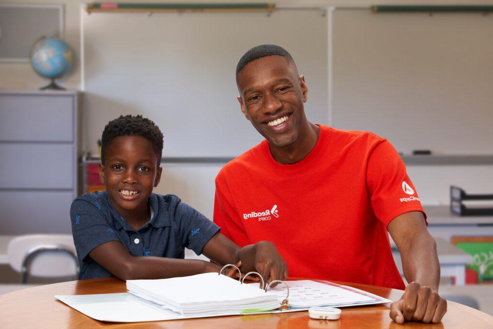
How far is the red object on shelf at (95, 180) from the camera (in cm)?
483.6
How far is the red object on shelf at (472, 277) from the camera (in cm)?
430.9
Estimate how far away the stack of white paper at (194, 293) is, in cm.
112.4
